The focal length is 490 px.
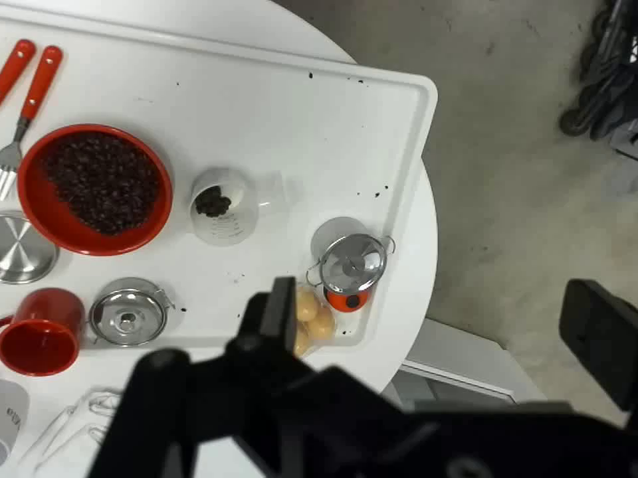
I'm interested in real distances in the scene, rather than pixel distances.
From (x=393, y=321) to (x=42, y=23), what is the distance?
63.2cm

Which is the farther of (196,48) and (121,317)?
(121,317)

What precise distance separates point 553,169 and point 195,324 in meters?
1.320

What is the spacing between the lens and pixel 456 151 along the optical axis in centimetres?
148.9

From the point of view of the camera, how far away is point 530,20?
52.93 inches

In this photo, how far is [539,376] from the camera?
6.855ft

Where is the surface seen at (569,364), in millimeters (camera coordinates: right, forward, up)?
(1097, 2099, -549)

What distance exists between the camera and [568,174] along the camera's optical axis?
5.268 ft

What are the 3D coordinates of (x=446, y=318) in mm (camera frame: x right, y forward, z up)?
(476, 1808, -300)

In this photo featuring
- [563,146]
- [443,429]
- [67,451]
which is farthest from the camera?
[563,146]

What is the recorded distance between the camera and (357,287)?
2.205 feet

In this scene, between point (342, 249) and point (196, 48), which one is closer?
point (196, 48)

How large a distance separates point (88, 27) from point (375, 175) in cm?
38.8

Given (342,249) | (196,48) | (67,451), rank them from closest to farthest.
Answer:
(196,48)
(342,249)
(67,451)

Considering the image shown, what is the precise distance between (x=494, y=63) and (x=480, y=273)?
0.725m

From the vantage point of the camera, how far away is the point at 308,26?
0.580m

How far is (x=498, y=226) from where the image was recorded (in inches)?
65.01

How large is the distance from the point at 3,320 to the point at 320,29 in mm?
981

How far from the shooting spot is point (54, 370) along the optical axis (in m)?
0.637

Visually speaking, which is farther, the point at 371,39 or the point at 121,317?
the point at 371,39

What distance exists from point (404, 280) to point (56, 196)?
507 mm

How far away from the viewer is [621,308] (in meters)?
0.134

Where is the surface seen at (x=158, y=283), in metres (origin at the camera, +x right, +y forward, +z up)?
(-0.229, 0.704, -0.063)
